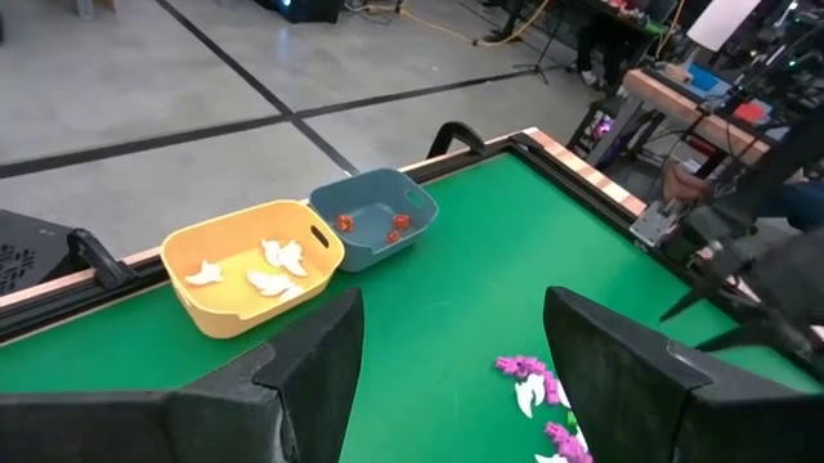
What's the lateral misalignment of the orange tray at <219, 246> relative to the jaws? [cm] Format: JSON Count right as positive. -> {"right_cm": -20.7}
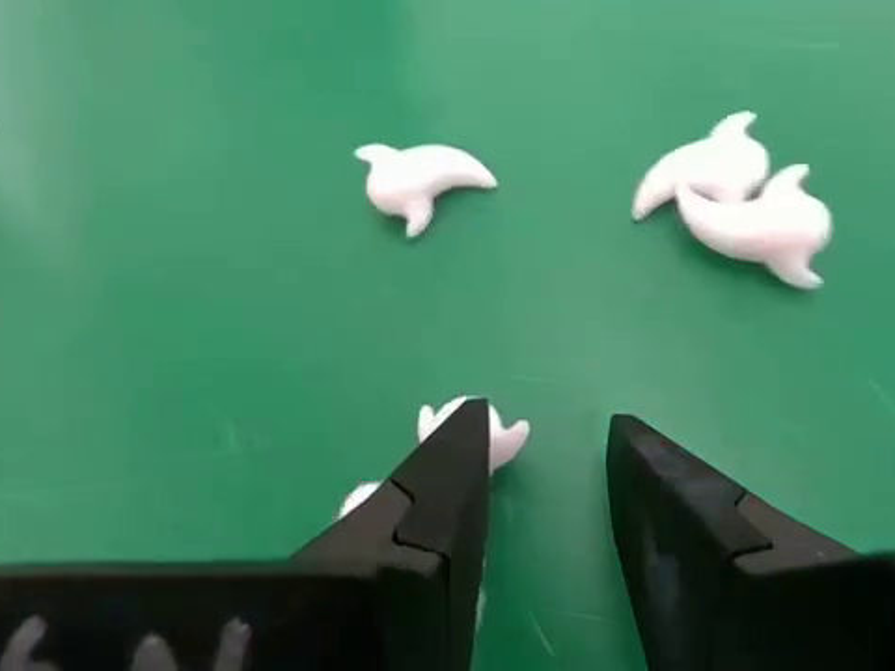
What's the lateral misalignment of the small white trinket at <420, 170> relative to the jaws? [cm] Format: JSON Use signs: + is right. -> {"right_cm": -2.8}
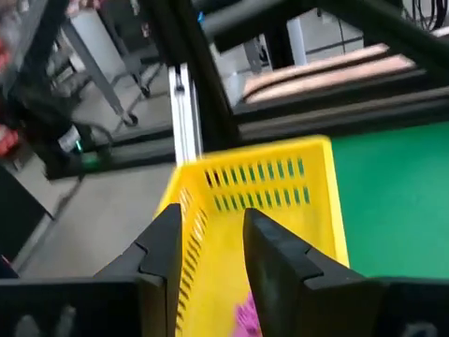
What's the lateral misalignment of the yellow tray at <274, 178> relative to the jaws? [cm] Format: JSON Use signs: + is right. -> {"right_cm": 5.2}
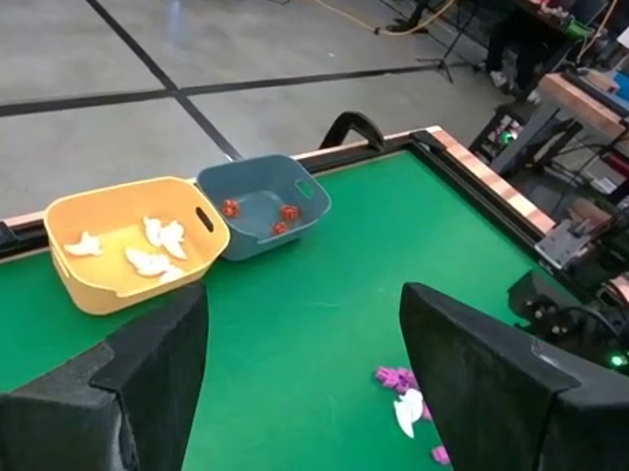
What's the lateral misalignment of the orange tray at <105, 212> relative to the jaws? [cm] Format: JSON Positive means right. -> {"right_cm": -16.3}
